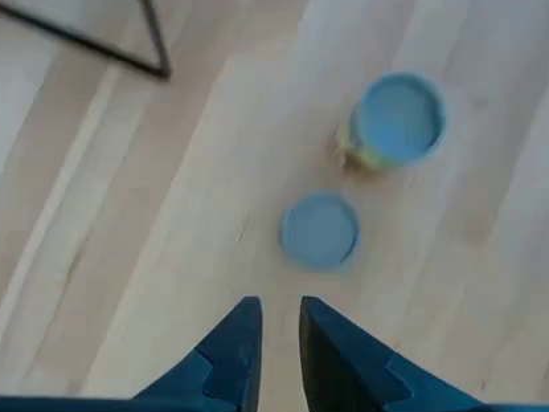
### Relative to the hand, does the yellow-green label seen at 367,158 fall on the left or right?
right

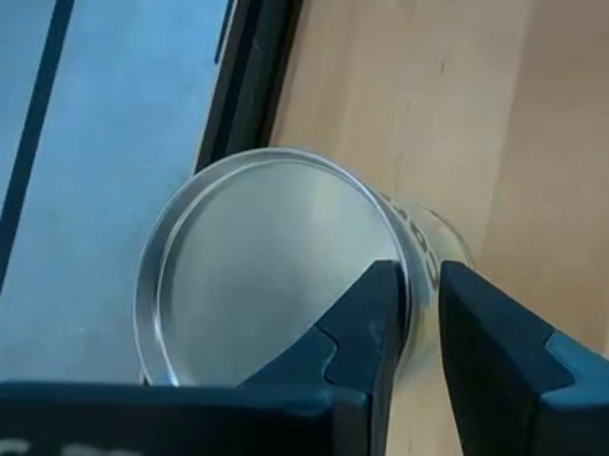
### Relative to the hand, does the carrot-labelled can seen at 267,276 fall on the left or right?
left

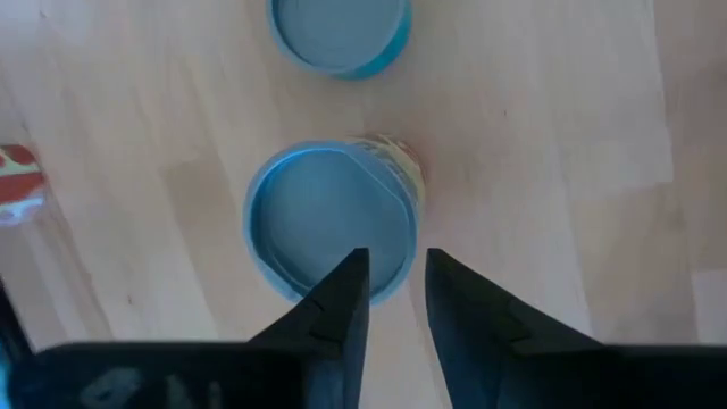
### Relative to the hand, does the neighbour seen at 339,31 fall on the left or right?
left

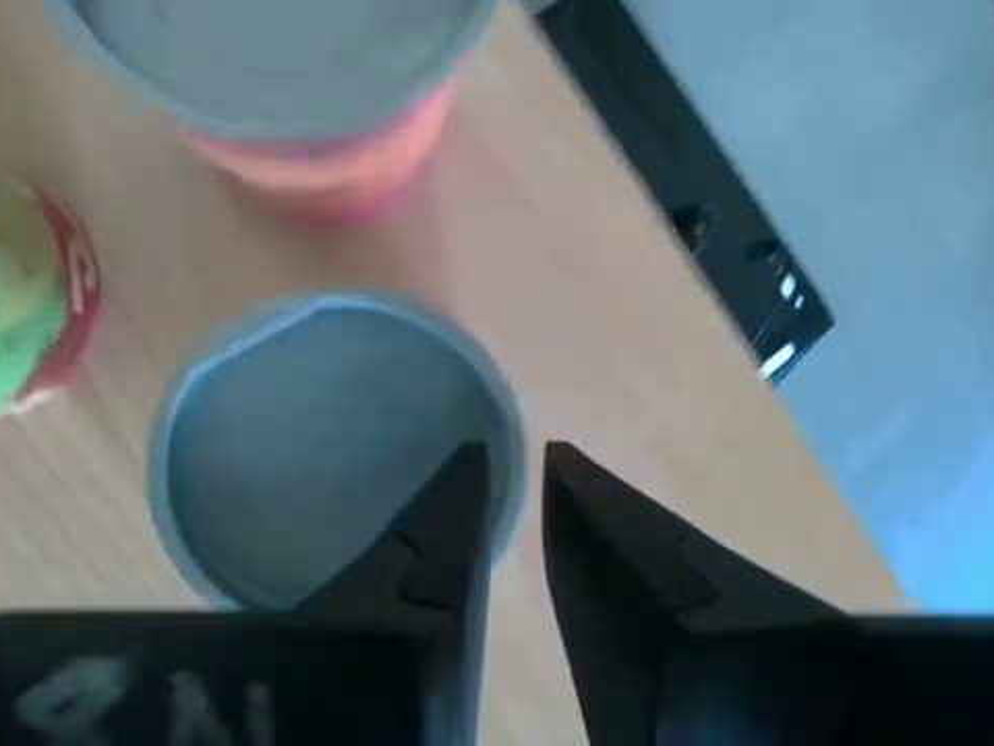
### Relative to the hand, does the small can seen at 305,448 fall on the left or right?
left

